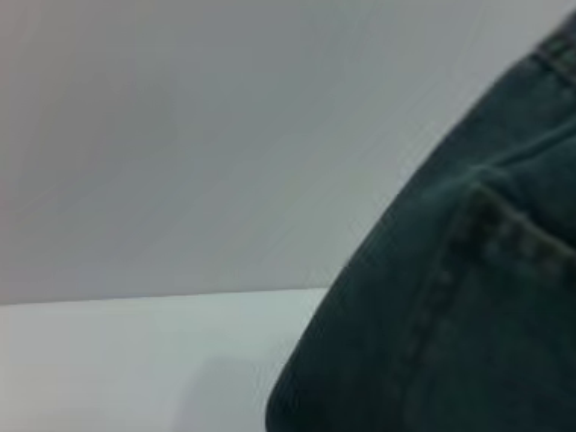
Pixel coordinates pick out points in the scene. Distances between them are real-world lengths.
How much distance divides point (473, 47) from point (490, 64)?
1.7cm

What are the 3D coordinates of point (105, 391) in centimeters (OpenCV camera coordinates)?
(-6.9, 6.7, 34.9)

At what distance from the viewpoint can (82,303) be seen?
1.277ft

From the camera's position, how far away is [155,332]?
39.0cm

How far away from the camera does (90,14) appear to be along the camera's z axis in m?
0.31

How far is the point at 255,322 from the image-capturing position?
422 millimetres

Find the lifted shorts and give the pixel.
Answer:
(573, 379)

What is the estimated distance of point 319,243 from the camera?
1.454 feet

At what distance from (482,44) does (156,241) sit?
16.7cm

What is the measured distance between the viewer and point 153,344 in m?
0.38

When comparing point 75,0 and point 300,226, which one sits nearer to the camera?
point 75,0

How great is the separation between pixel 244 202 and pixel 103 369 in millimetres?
94

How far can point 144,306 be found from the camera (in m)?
0.40

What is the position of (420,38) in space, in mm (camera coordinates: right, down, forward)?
(56, -75, 392)

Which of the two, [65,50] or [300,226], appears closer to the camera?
[65,50]

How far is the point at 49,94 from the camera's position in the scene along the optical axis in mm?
322

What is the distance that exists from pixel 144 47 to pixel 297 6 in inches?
2.43
